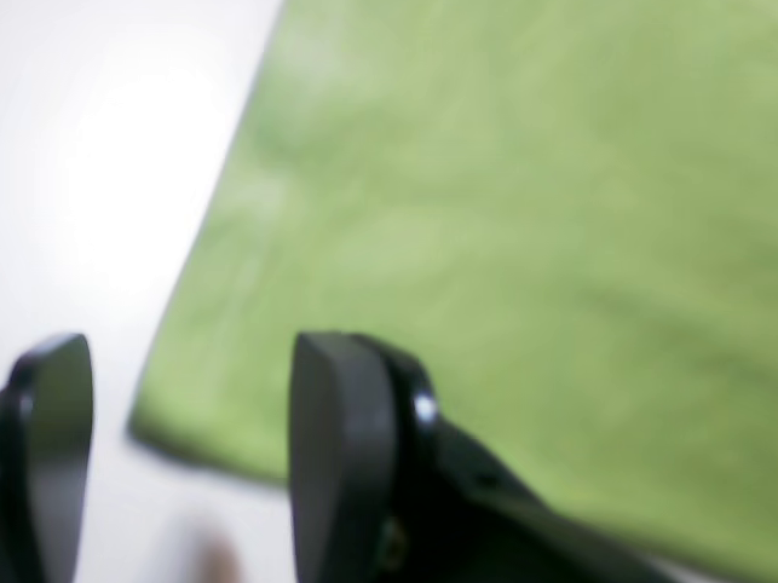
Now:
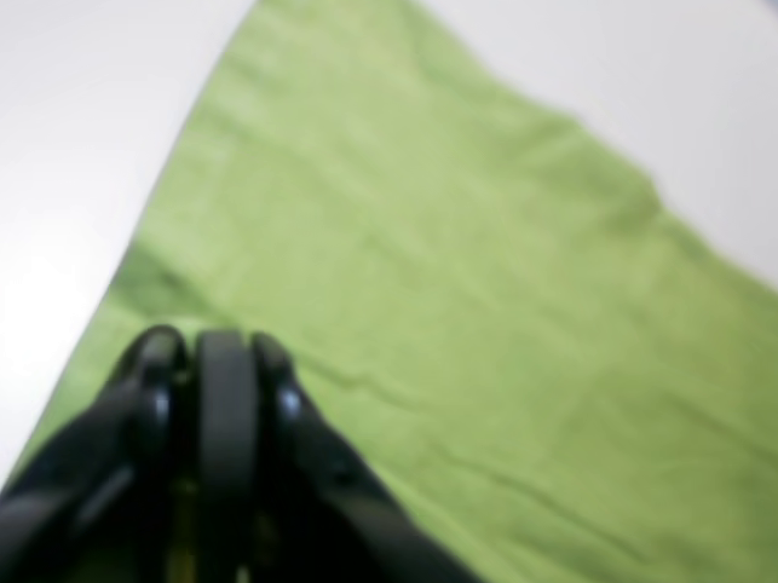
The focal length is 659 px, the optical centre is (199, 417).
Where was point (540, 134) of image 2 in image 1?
out of view
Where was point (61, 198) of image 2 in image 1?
out of view
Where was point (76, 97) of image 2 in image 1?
out of view
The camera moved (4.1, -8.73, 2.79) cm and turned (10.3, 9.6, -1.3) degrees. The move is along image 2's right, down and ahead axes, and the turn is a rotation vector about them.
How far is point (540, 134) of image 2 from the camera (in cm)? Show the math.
In image 1: out of view, so can't triangulate
Estimated depth ≈ 28.6 cm
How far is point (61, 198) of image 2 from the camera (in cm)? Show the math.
In image 1: out of view, so can't triangulate
Estimated depth ≈ 20.0 cm
